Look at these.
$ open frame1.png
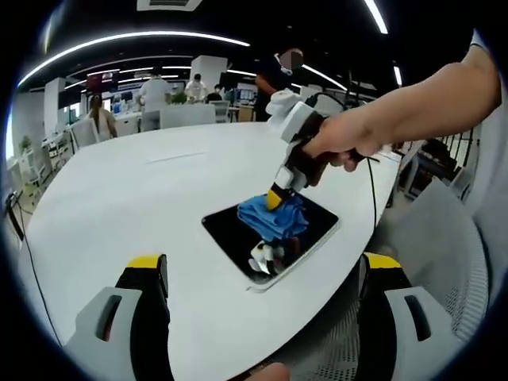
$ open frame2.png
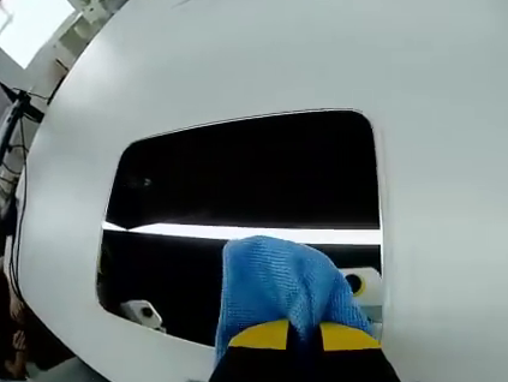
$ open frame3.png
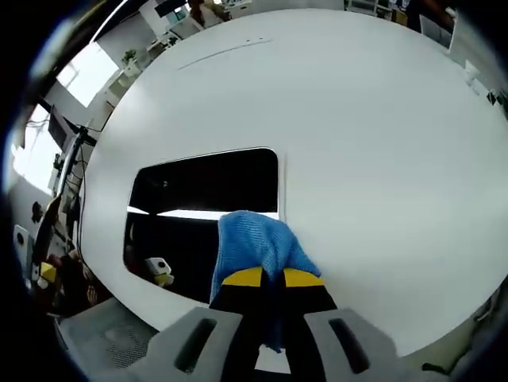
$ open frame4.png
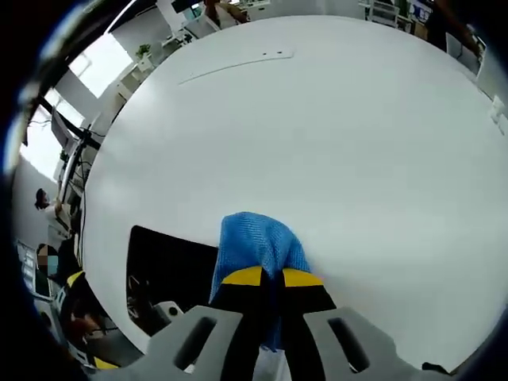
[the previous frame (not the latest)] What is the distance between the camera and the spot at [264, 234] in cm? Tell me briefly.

Roughly 10.9cm from the viewpoint.

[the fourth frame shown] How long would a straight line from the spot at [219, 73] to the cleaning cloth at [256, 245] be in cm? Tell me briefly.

Best guess: 33.2cm.

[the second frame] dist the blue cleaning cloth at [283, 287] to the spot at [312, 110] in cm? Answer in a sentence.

I'd say 12.0cm.

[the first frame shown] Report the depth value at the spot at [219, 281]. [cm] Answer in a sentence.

The camera is 19.0cm from the spot at [219, 281].

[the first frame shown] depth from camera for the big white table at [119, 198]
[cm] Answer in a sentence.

It's about 30.0cm away.

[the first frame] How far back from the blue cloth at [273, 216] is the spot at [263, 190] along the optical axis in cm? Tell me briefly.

13.6cm, approximately.

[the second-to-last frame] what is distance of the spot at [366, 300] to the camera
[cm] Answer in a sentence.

It's roughly 9.7cm from the lens.

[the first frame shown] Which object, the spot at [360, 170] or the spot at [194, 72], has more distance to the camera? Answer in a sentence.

The spot at [194, 72] is further.

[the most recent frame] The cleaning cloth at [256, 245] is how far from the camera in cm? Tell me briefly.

10.9cm, roughly.

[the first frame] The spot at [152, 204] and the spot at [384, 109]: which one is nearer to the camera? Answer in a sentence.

It's the spot at [384, 109].

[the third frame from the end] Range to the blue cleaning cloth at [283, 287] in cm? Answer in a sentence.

I'd estimate 10.4cm.

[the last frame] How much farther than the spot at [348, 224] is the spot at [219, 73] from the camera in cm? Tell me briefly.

Close to 14.1cm.

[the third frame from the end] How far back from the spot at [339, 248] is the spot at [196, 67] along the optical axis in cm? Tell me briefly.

Roughly 10.8cm.

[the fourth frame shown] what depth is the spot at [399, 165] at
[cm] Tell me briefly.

Maybe 13.2cm.

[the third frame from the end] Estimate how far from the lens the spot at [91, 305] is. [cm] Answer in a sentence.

It's roughly 17.7cm from the lens.

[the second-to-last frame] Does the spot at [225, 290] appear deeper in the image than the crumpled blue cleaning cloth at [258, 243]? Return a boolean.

false

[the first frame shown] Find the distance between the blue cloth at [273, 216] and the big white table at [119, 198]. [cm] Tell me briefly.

36.3cm or so.

